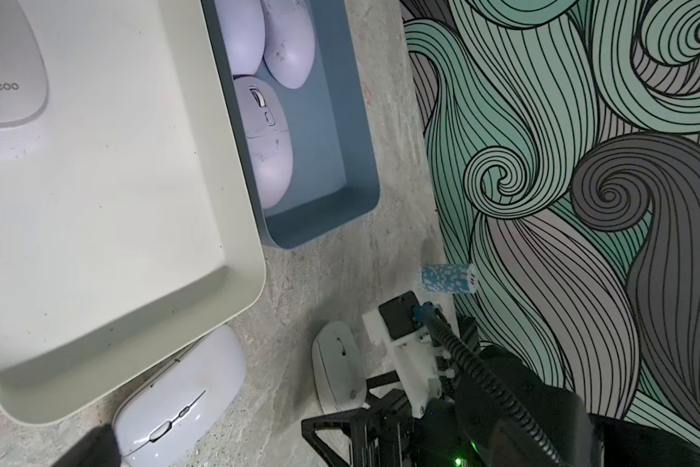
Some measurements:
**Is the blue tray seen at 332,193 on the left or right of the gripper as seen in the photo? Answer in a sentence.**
In the photo, the blue tray seen at 332,193 is found to the right of the gripper.

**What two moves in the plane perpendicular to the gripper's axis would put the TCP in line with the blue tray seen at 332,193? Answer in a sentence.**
It's 33 millimetres to the right and 108 millimetres down in the gripper's frame.

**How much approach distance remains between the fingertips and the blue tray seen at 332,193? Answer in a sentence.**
Counting only the direction the gripper points, the blue tray seen at 332,193 is ahead of the jaw tips by 357 millimetres.

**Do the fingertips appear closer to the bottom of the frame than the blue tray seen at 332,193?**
Yes.

